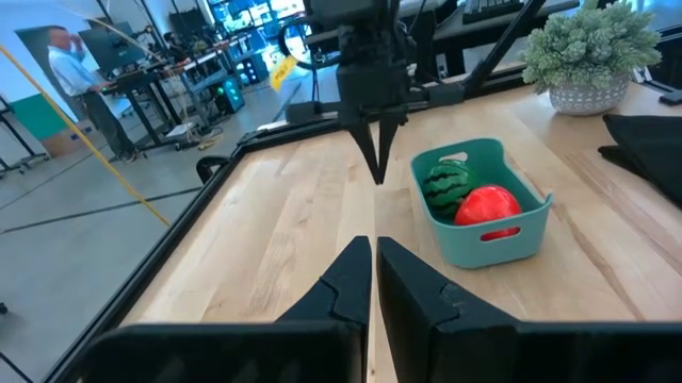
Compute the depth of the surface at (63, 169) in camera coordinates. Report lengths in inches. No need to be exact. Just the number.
190
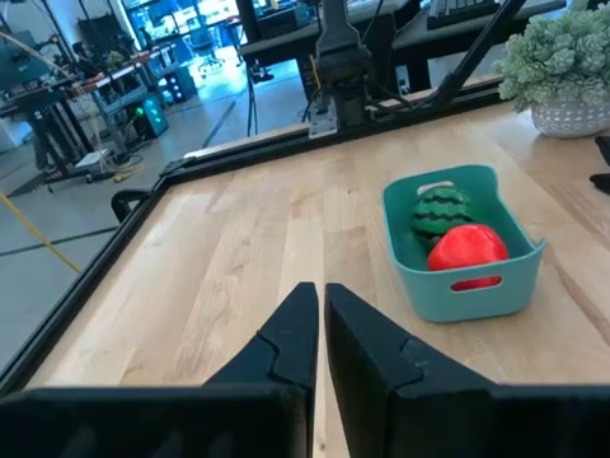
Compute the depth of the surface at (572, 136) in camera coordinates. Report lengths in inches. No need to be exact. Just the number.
20
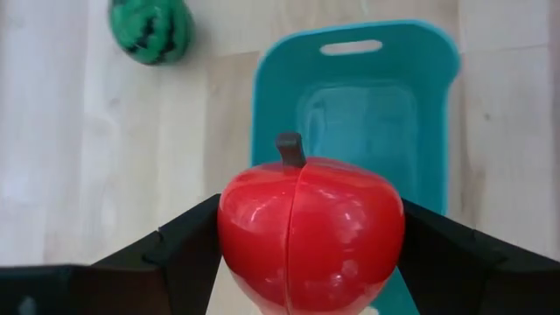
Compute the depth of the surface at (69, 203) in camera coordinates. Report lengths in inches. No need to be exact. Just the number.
11
